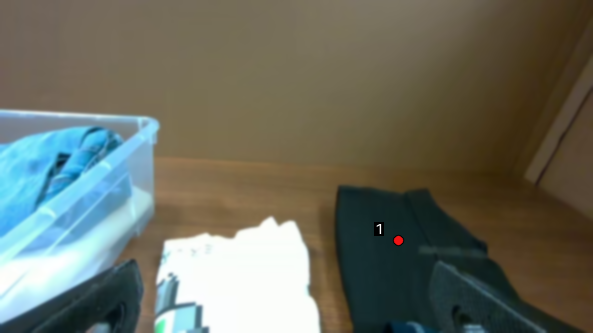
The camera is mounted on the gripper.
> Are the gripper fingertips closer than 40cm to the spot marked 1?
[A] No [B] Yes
[B] Yes
